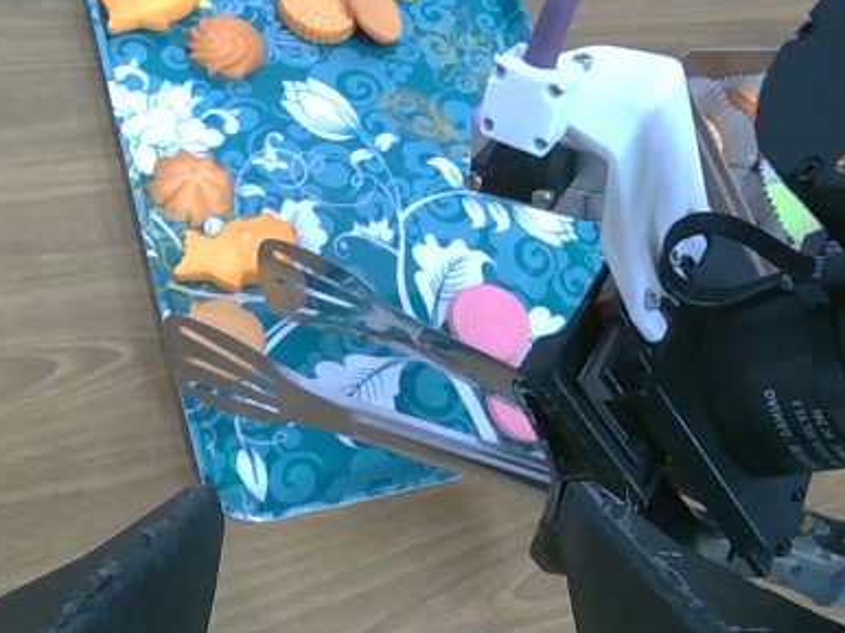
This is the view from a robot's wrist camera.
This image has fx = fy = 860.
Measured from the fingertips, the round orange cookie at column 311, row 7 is 41.6 cm away.
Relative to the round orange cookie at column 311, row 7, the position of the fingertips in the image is lower.
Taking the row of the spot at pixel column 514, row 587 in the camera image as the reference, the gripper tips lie above it.
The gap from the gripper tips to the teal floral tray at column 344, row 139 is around 36.0 cm.
